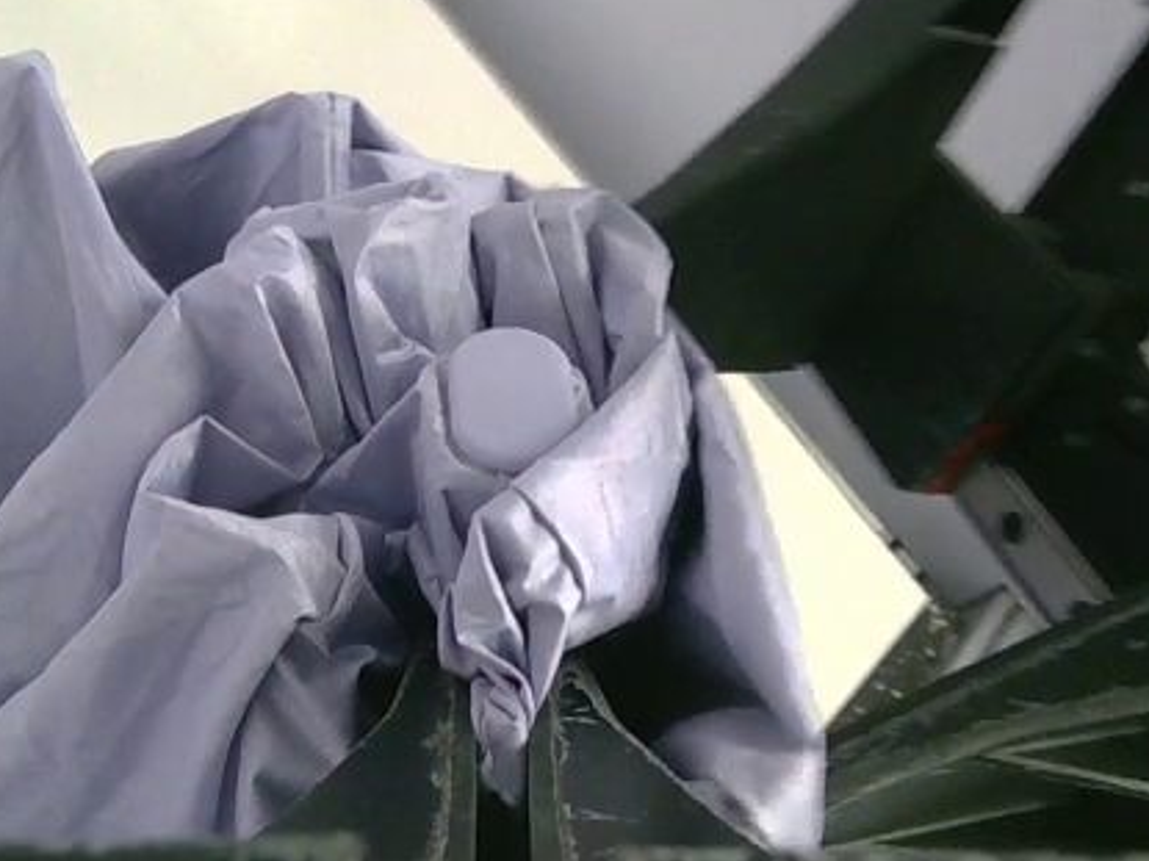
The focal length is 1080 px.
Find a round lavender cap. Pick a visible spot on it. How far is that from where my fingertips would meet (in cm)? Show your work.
Where the fingertips would meet: pixel (508, 641), depth ≈ 14.9 cm
Round lavender cap: pixel (510, 397), depth ≈ 13.3 cm
Forward = object depth − fingertip depth = 13.3 − 14.9 = -1.6 cm
Right of the fingertips ≈ 0.0 cm
Down from the fingertips ≈ -3.2 cm
Total distance = √(forward² + right² + down²) = √((-1.6)² + 0.0² + (-3.2)²) = 3.6 cm
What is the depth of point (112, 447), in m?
0.144
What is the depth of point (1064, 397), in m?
0.188
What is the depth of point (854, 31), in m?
0.175
